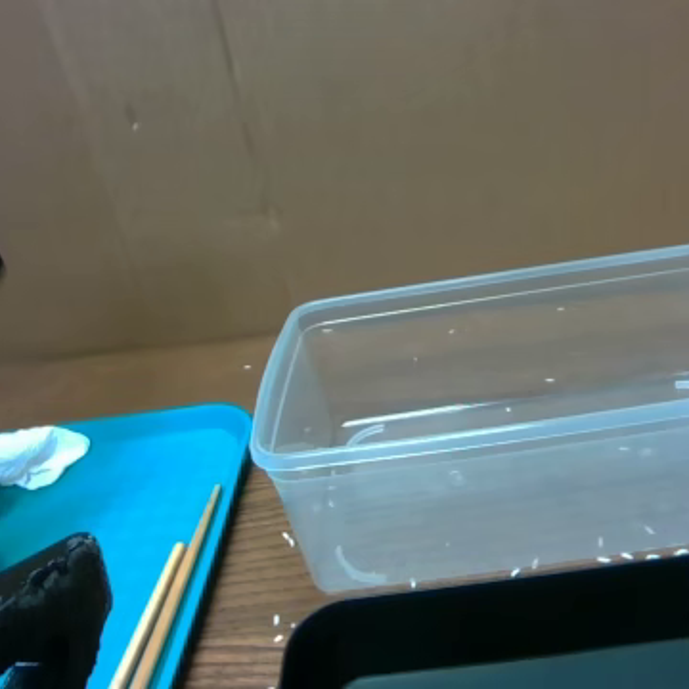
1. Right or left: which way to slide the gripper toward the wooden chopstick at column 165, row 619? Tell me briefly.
In this image, the wooden chopstick at column 165, row 619 sits on the gripper's left.
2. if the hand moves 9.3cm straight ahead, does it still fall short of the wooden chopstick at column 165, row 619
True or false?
True
